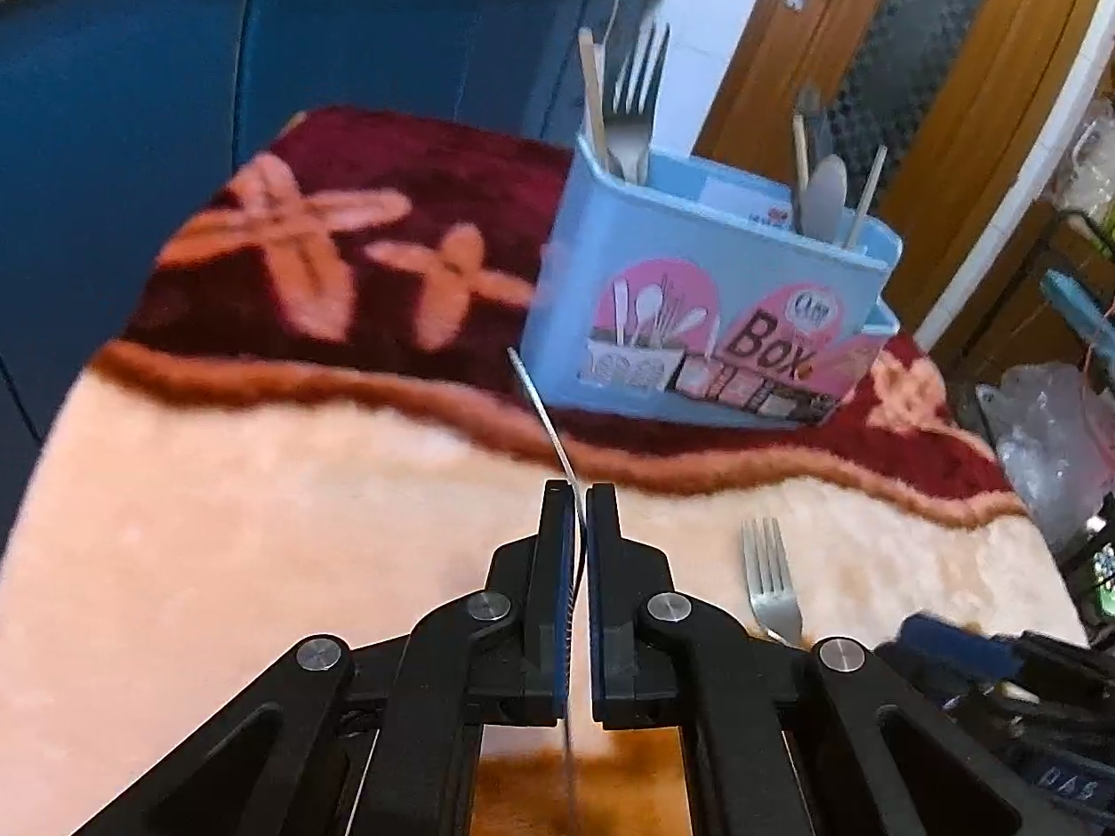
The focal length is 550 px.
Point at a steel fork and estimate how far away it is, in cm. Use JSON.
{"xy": [541, 409], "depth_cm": 24.2}
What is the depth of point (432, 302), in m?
0.27
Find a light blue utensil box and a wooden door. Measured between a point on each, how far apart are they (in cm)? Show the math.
Light blue utensil box: at (709, 316), depth ≈ 22.7 cm
Wooden door: at (935, 40), depth ≈ 103.6 cm
Difference across the image ≈ 117.1 cm
Depth difference = 103.6 - 22.7 = 80.9 cm
Distance = sqrt(difference across the image^2 + depth difference^2) = sqrt(117.1^2 + 80.9^2) = 142.3 cm
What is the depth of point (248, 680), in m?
0.12
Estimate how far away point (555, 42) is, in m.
1.08
